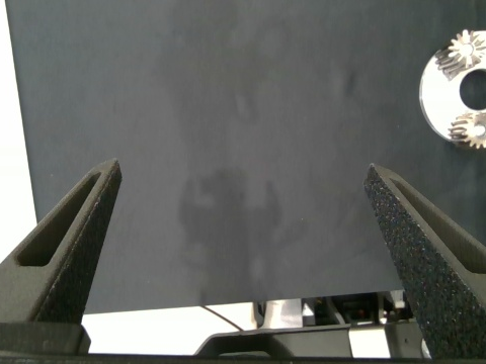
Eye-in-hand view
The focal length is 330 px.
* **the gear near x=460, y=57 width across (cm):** 3.6
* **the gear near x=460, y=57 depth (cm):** 38.8
